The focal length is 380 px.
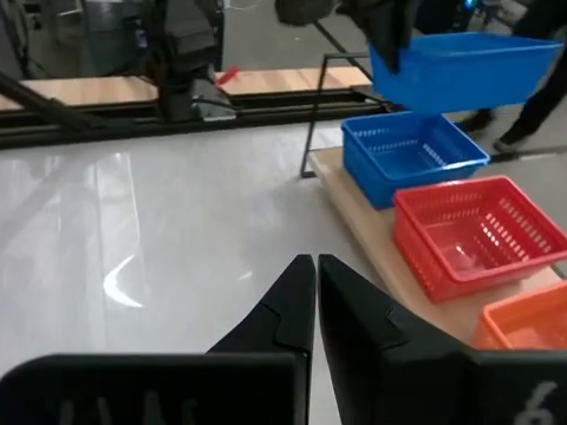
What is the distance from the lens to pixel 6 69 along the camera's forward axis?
138.0cm

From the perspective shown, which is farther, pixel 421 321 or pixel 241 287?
pixel 241 287

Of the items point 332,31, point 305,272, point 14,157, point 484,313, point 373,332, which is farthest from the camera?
point 332,31

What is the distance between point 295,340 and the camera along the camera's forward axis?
0.204 ft

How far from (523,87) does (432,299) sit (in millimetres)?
221

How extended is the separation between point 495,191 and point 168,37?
1.425 ft

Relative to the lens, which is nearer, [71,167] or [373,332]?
[373,332]

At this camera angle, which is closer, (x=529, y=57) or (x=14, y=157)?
(x=529, y=57)

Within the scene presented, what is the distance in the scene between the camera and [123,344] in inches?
14.08

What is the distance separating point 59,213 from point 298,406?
49.5 cm

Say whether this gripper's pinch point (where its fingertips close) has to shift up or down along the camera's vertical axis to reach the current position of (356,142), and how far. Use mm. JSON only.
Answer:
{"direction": "up", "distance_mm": 100}

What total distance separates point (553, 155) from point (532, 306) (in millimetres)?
2462

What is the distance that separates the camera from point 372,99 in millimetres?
709

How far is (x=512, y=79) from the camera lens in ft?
1.155

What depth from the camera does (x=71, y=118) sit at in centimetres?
52.3

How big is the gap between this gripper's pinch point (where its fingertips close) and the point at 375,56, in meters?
0.326

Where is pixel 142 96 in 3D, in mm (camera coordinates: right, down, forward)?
(-233, -192, 639)

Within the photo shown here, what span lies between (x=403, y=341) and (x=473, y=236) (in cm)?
45.0

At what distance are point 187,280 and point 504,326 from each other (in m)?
0.314

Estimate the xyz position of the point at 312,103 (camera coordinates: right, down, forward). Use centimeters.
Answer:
(5.2, -19.6, 69.1)

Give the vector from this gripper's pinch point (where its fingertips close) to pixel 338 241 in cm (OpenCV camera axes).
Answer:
(5.6, 1.7, 36.8)

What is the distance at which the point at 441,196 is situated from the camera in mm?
415

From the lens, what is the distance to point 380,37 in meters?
0.338

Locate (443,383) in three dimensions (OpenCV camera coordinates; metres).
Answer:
(0.018, 0.019, 0.043)

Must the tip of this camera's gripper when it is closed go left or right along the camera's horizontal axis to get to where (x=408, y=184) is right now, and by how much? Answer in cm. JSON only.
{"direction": "right", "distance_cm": 12.4}

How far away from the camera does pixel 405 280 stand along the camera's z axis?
0.399 m

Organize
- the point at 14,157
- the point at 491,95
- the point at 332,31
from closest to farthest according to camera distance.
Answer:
the point at 491,95, the point at 14,157, the point at 332,31
